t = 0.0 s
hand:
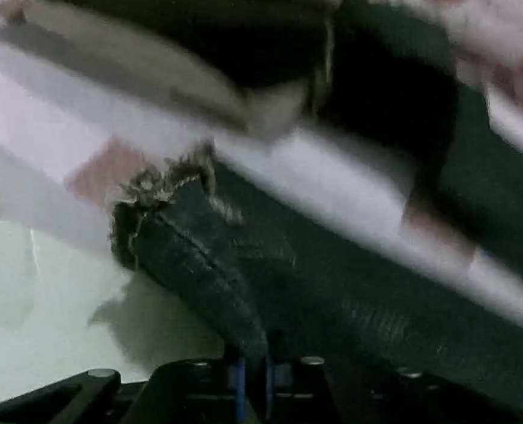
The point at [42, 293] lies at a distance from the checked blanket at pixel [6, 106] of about one hundred fifty-five millimetres.
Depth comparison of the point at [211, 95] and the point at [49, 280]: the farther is the point at [211, 95].
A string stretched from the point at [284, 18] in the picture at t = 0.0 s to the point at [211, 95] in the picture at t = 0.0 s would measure seventy-eight millimetres.
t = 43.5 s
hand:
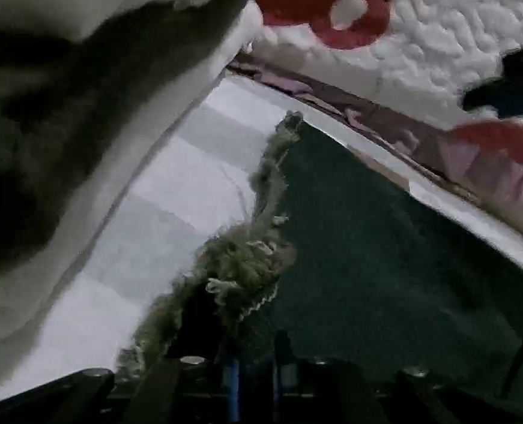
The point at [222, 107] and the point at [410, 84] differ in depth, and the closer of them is the point at [222, 107].
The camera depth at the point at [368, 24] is three hundred ninety-four millimetres.
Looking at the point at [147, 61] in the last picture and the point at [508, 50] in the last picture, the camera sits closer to the point at [147, 61] in the last picture.
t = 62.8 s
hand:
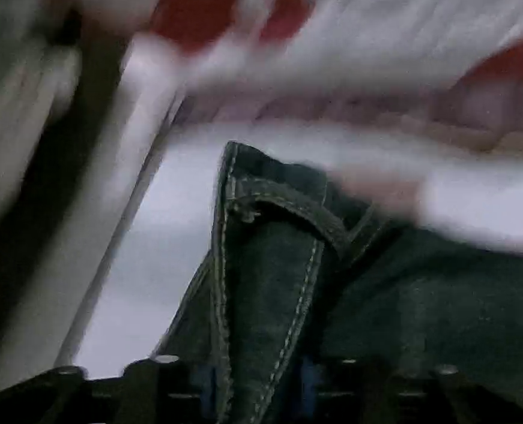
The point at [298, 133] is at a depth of three hundred fifty-two millimetres.
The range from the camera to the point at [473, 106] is three hundred four millimetres.
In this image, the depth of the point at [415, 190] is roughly two hundred ninety-nine millimetres.
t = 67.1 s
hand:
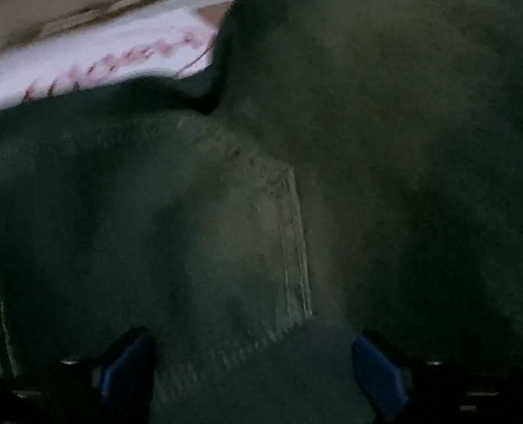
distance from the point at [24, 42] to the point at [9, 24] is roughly twenty-two millimetres
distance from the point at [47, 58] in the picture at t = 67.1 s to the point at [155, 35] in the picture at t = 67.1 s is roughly eighty-one millimetres
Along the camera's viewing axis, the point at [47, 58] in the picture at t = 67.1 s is two hundred eighty-two millimetres out.
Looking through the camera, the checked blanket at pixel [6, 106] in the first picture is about two hundred sixty-nine millimetres away.
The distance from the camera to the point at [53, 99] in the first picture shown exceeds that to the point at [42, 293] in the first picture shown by ninety-one millimetres.
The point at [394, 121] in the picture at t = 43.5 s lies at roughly four hundred forty-one millimetres from the camera.
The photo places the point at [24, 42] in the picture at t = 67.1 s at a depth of two hundred ninety-nine millimetres.
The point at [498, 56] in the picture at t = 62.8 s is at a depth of two hundred seventy-two millimetres.
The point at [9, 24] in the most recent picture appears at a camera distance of two hundred ninety-three millimetres.
